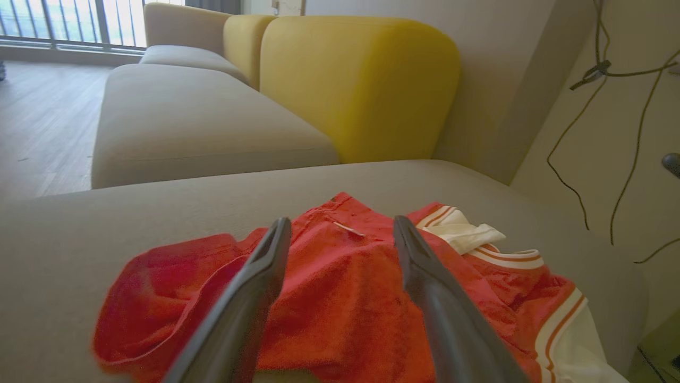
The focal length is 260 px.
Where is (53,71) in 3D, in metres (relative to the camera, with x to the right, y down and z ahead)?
(-2.335, -0.926, 2.003)

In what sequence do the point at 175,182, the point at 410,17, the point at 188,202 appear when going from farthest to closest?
1. the point at 410,17
2. the point at 175,182
3. the point at 188,202

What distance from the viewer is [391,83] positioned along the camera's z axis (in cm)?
68.8

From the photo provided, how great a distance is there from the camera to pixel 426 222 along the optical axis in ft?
1.154

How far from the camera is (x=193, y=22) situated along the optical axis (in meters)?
2.010

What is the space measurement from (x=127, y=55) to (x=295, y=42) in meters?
2.466

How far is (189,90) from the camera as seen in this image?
0.891m

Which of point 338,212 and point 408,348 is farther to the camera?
point 338,212

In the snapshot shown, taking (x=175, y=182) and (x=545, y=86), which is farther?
(x=545, y=86)

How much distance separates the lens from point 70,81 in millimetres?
1849

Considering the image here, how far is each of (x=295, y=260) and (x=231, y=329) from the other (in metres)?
0.190

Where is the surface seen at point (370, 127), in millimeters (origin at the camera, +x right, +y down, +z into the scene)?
(91, -159, 739)

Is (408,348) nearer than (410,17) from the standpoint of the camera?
Yes

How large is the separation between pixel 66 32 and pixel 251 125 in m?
2.966

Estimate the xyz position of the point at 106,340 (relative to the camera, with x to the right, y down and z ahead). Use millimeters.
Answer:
(-144, 98, 154)

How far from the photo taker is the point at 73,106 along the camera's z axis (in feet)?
4.774

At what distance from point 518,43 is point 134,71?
1317mm

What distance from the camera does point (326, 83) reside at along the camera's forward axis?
849 millimetres

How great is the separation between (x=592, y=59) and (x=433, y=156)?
1.603 ft

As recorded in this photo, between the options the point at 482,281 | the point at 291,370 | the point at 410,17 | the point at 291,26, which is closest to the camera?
the point at 291,370

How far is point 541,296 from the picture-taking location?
10.30 inches

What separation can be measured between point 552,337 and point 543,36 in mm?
697

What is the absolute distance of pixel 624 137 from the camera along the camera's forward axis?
0.612 m
